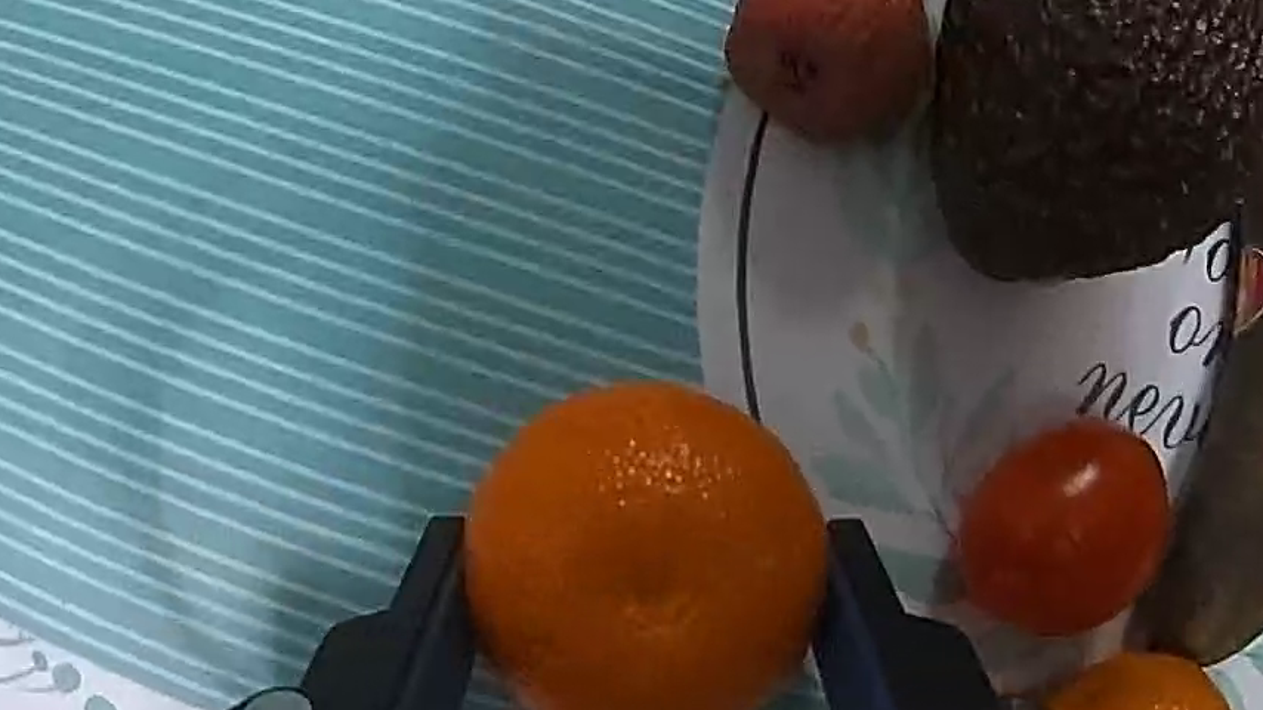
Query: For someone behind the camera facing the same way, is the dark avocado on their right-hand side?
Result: Yes.
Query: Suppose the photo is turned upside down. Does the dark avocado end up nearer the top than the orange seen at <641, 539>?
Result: No.
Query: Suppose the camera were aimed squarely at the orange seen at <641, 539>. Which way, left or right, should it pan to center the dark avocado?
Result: Right.
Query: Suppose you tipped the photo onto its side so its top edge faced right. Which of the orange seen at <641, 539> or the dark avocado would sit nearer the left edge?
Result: The orange.
